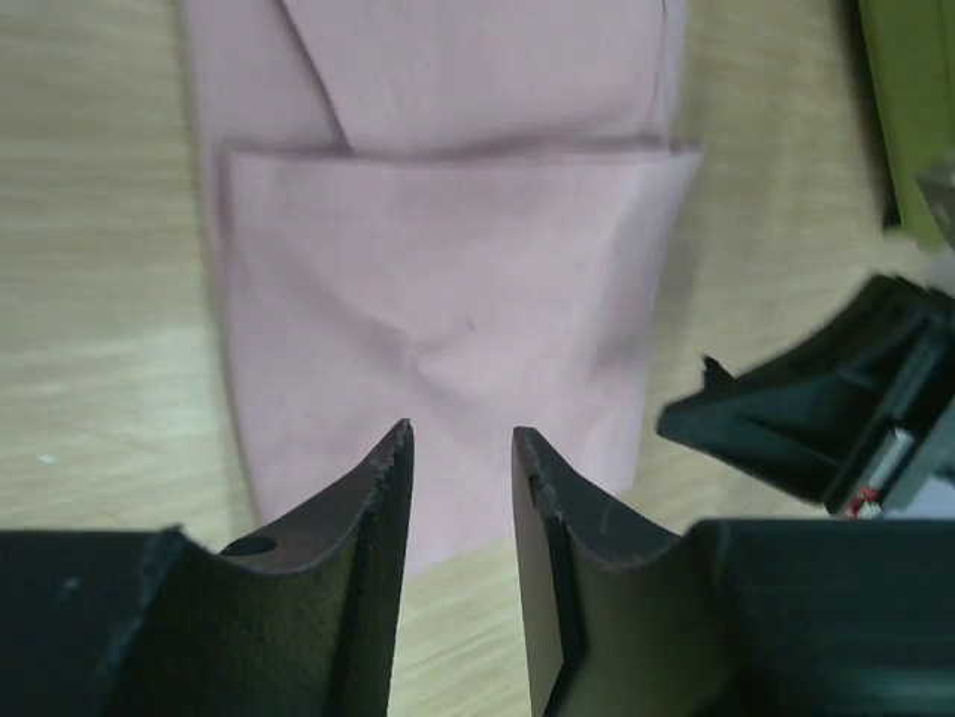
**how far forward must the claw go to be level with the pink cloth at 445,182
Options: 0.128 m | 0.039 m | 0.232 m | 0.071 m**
0.128 m

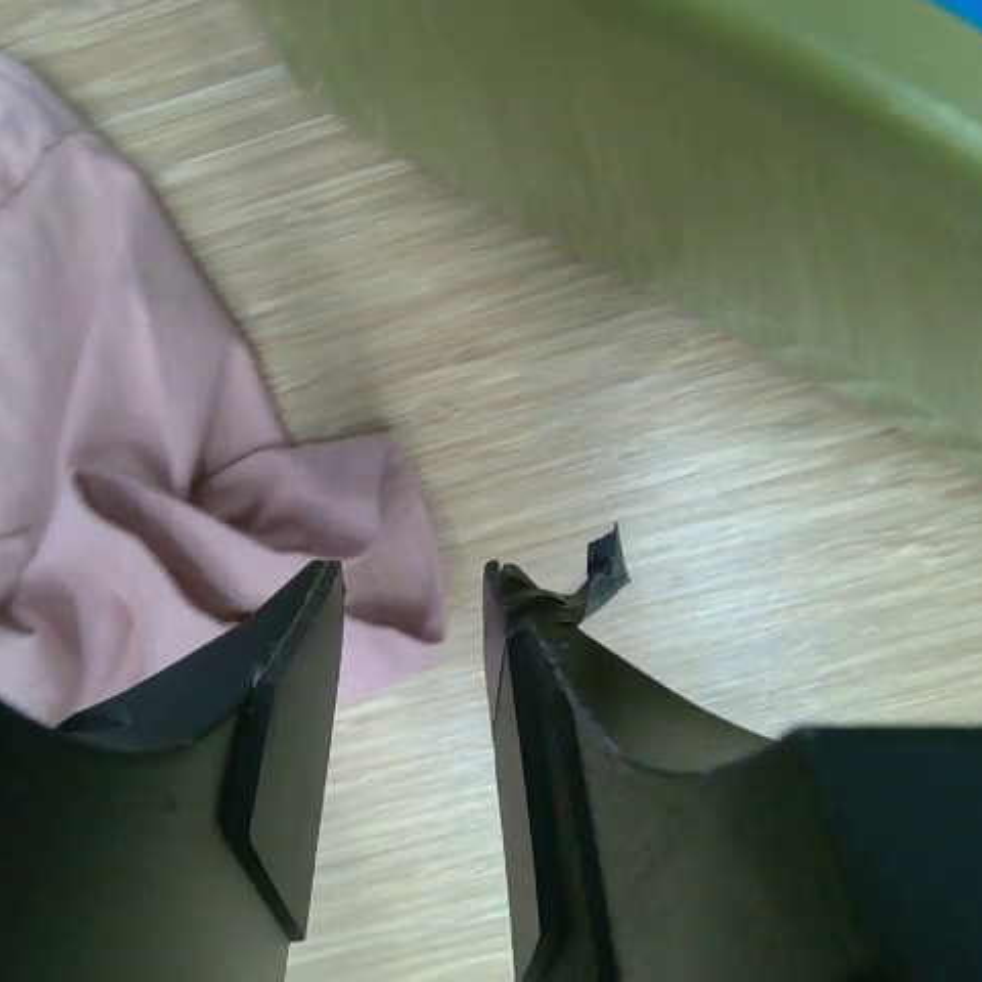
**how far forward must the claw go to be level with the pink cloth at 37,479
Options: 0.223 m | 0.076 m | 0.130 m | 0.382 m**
0.076 m

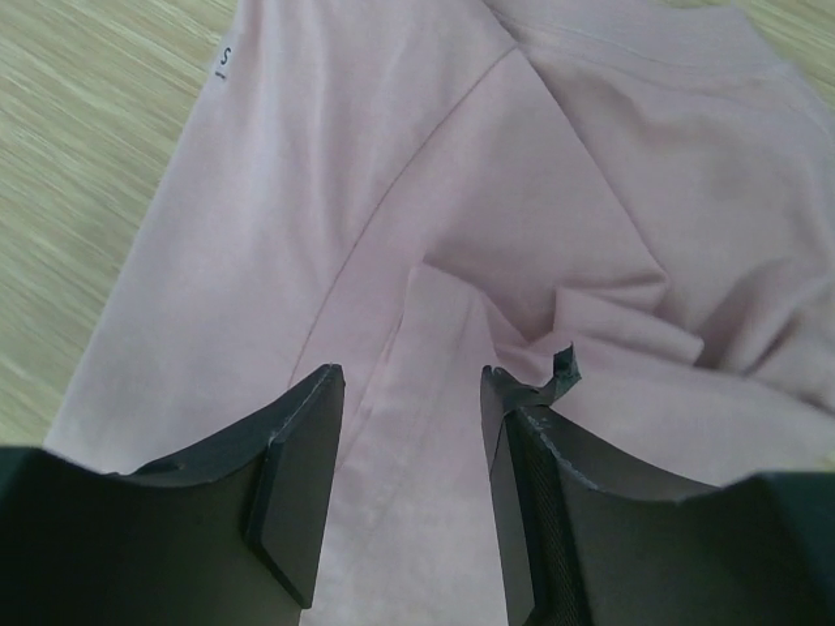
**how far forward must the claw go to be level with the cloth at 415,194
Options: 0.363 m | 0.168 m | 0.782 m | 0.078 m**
0.078 m

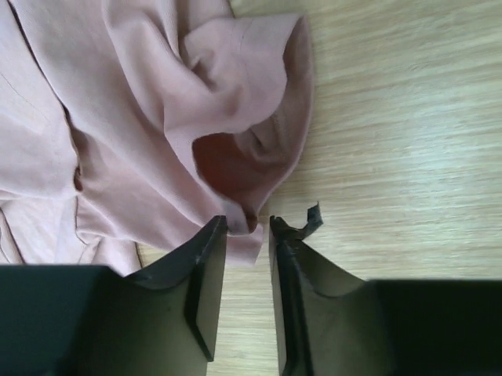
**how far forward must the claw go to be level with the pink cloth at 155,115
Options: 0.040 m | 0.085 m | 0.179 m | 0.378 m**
0.040 m

